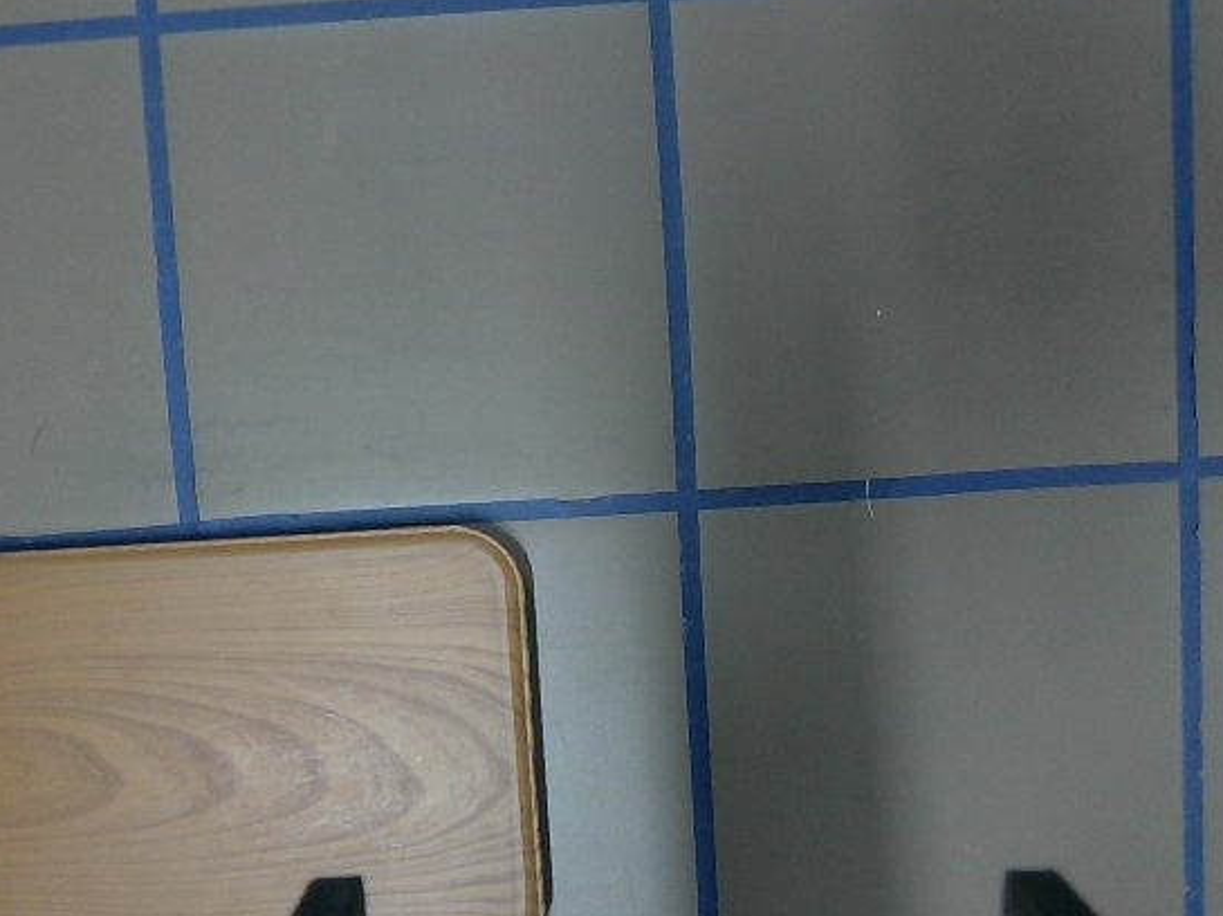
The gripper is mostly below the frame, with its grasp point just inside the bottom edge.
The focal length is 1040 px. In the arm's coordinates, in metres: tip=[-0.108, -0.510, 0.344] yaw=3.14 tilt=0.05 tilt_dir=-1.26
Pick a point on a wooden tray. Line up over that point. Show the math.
Wooden tray: pixel (158, 735)
Where the gripper would land: (633, 600)
Offset right in the image ~ -0.236 m
Offset up in the image ~ -0.064 m
Image right, in the arm's axes = (cos(yaw), sin(yaw)) = (cos(3.14), sin(3.14)) = (-1.000, 0.002)
Image up, in the arm's axes = (-sin(yaw), cos(yaw)) = (-0.002, -1.000)
Move = offset right * image right + offset up * image up = -0.236 * (-1.000, 0.002) + (-0.064) * (-0.002, -1.000) = (0.236, 0.064) m
Goal = tip + move = (-0.108, -0.510) + (0.236, 0.064) = (0.128, -0.446) m
Distance to move = sqrt(0.236**2 + 0.064**2) = 0.245 m
Already lined up (within 0.02 m)? 0.245 >= 0.02, so no
